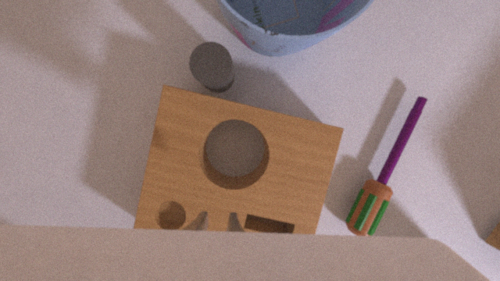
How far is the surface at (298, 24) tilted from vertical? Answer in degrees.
about 90°
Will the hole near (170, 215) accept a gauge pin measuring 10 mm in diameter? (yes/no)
yes
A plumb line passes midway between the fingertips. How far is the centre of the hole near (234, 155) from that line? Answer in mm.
about 30 mm
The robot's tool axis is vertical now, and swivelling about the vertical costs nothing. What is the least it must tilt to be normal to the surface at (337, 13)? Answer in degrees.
about 82°
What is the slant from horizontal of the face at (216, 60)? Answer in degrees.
about 0°
